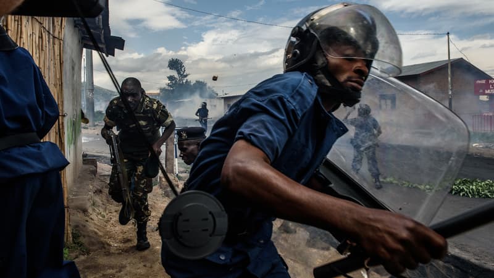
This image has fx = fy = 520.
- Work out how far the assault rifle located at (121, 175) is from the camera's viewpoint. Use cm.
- 484.4cm.
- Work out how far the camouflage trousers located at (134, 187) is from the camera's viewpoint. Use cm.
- 493.7cm.
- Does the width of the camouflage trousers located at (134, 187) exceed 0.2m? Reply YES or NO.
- YES.
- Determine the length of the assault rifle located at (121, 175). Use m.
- 0.844m.
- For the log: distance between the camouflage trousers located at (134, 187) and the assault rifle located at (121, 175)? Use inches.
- 7.4in.
